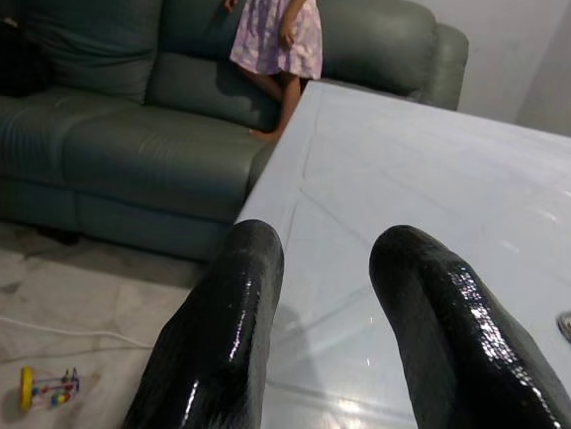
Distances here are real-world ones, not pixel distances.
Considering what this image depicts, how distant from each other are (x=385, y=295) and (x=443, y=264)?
2.4 cm

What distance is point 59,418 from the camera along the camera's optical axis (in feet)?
2.75

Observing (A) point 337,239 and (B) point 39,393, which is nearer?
(A) point 337,239

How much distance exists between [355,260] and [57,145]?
1.06m

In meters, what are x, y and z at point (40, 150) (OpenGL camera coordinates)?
(-0.635, 0.167, -1.060)

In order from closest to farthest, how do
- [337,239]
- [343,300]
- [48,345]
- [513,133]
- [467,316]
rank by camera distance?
[467,316] < [343,300] < [337,239] < [513,133] < [48,345]

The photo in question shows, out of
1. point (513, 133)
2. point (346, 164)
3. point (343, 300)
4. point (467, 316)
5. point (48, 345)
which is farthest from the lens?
point (48, 345)

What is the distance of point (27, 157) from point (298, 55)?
0.85 m

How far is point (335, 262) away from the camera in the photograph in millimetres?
227

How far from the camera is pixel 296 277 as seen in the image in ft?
0.68

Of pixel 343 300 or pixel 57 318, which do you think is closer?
pixel 343 300

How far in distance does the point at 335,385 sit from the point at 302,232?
0.11m

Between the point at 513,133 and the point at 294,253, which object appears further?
the point at 513,133

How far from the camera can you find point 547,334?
20.2 centimetres

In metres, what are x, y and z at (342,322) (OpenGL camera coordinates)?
(0.026, -0.049, -0.183)

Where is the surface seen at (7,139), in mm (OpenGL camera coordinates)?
(-715, 194, -1055)

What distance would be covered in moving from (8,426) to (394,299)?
1.00 metres

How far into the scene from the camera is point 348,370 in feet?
0.52

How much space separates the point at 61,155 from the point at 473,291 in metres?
1.18

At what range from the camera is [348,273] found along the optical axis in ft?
0.72

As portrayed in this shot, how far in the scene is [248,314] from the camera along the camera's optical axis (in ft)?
0.21

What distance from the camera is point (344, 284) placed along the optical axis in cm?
20.9

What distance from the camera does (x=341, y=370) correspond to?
0.519ft
